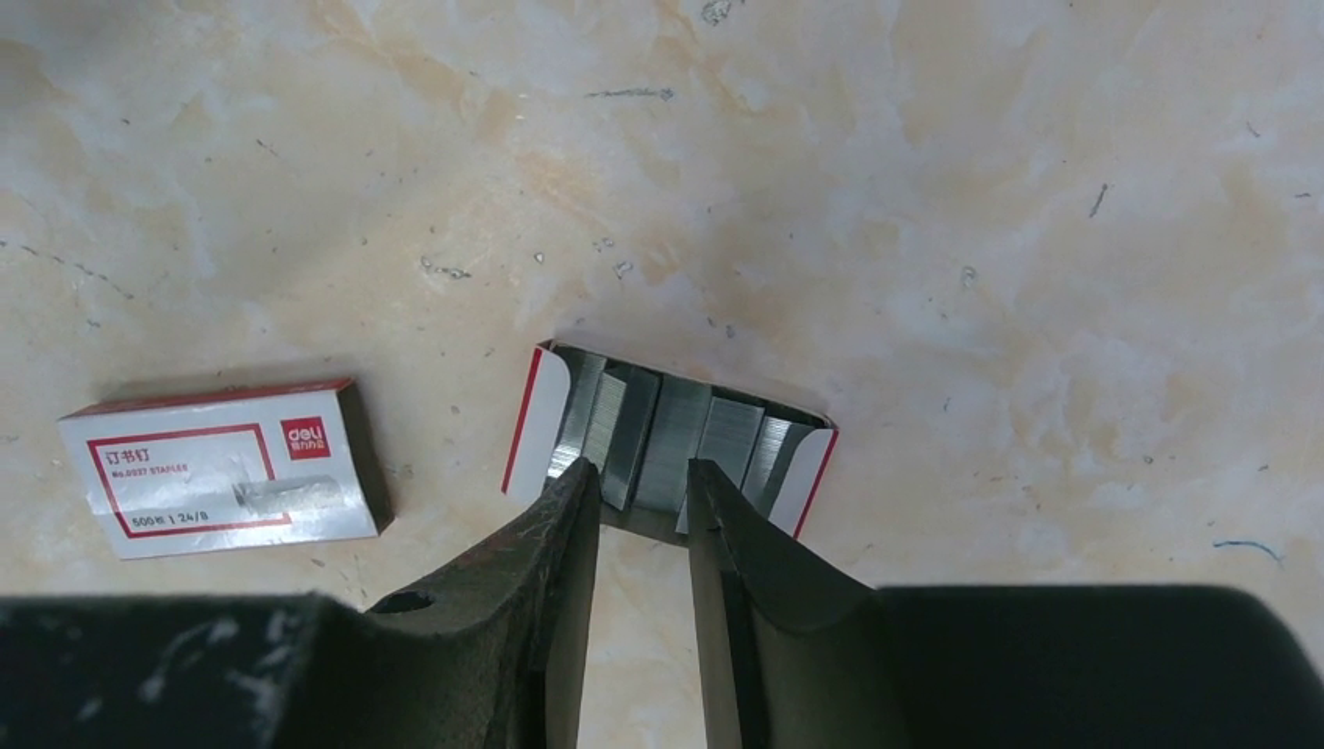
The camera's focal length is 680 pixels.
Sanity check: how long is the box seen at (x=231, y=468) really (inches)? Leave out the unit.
2.7
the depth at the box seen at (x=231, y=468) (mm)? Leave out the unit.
158
